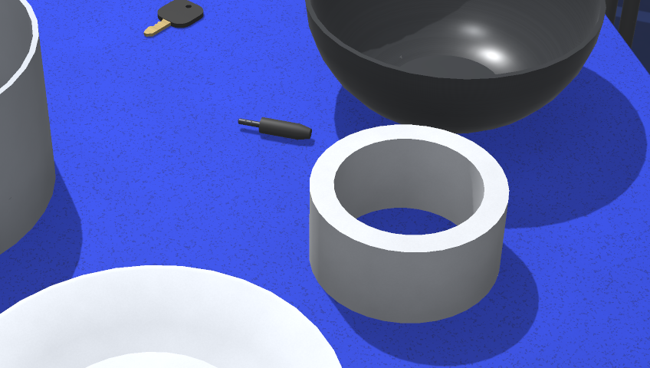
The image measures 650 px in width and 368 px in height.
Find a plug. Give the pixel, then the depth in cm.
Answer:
(279, 128), 77.1 cm

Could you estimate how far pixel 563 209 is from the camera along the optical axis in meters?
0.730

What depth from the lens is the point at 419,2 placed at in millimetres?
847

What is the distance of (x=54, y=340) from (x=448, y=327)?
7.56 inches

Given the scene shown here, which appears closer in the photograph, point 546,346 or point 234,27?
point 546,346

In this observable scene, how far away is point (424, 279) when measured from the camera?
0.643 metres

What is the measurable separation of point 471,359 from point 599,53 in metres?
0.285

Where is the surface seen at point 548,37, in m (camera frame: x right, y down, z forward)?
(0.137, -0.090, 0.815)

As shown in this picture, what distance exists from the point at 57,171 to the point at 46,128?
45 mm

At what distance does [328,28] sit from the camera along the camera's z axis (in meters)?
0.801

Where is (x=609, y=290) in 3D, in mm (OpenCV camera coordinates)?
(146, 55, 681)

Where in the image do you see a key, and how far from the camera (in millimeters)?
(175, 16), 870 millimeters

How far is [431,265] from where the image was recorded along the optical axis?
0.638 meters

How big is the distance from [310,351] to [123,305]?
0.322ft

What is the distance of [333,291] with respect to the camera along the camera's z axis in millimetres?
671

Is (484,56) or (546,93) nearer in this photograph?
(546,93)

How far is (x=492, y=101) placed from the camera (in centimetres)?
71.5

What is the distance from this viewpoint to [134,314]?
0.647m

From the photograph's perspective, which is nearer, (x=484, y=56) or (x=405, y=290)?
(x=405, y=290)
